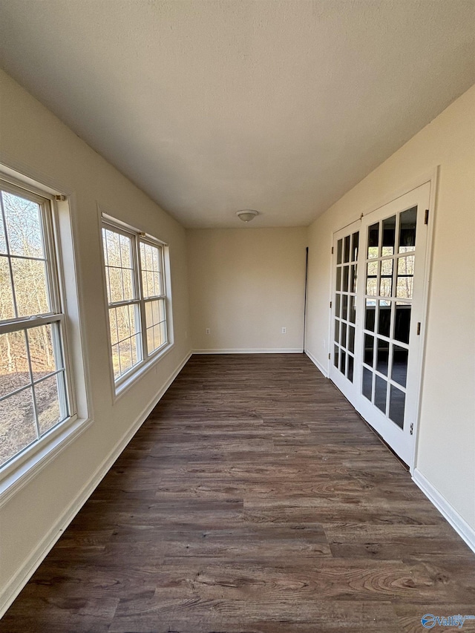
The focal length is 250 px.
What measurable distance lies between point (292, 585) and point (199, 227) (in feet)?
15.3

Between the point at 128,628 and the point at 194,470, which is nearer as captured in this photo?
the point at 128,628

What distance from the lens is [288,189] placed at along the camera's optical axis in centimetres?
276

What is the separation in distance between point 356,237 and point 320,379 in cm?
203

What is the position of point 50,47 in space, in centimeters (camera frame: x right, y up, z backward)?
(-79, 115, -105)

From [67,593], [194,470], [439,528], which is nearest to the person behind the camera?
[67,593]

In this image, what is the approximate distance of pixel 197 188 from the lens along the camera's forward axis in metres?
2.70

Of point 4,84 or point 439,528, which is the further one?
point 439,528

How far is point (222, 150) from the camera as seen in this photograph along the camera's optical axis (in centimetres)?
190

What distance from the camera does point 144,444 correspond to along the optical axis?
224 centimetres

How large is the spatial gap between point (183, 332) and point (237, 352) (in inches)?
48.8

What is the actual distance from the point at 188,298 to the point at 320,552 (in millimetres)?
4188

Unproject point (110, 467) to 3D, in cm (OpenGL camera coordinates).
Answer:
(-101, -120, -195)

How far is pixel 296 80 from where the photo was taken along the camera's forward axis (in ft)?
4.07

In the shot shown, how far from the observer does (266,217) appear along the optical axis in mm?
3941

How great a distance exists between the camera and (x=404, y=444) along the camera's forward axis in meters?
1.93

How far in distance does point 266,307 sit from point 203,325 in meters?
1.32

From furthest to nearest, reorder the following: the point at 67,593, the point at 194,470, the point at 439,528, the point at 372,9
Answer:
the point at 194,470 → the point at 439,528 → the point at 67,593 → the point at 372,9

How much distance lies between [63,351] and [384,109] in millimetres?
2479

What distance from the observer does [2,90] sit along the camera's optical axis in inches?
45.7

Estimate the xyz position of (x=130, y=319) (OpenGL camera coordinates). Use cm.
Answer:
(-113, -3, -260)

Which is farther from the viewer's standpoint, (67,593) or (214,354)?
(214,354)

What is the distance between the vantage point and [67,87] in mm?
1258
